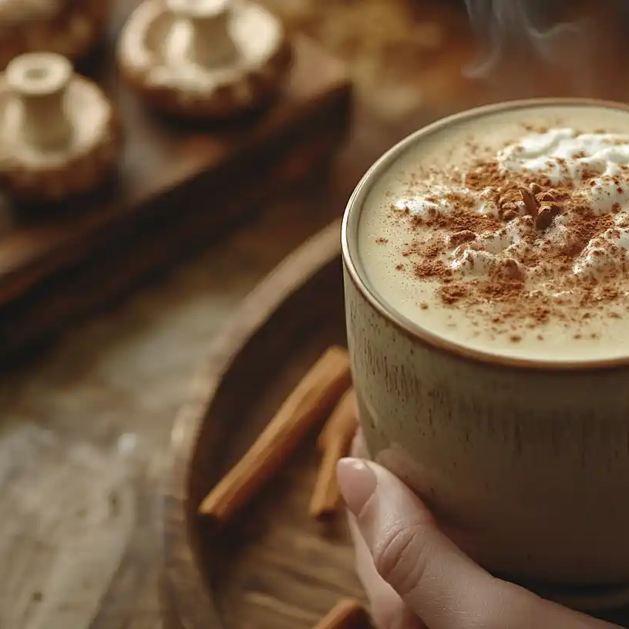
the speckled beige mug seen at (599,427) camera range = 36.5 cm
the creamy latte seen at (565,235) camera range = 39.1 cm
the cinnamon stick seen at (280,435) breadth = 1.0 cm
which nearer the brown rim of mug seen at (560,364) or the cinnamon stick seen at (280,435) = the brown rim of mug
